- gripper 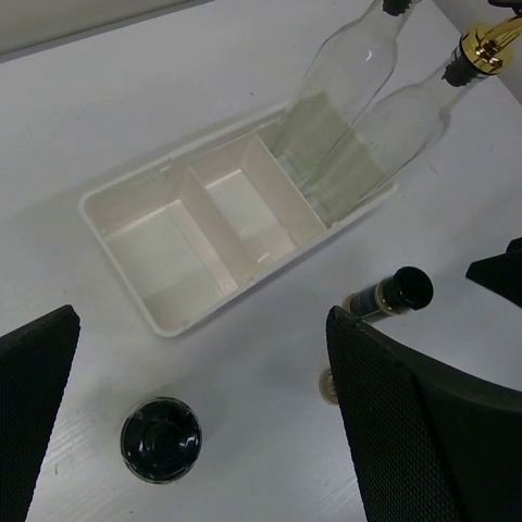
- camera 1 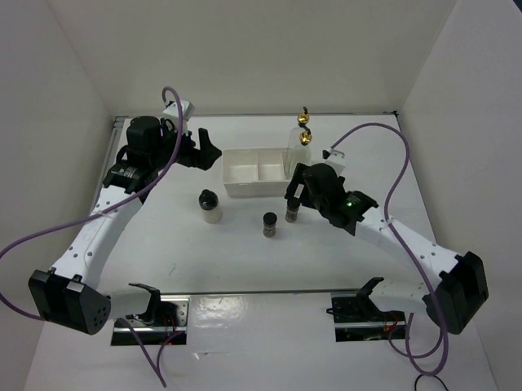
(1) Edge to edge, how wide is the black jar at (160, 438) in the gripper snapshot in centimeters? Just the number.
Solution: 5.6
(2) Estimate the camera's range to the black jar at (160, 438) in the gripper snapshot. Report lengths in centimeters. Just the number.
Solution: 28.5
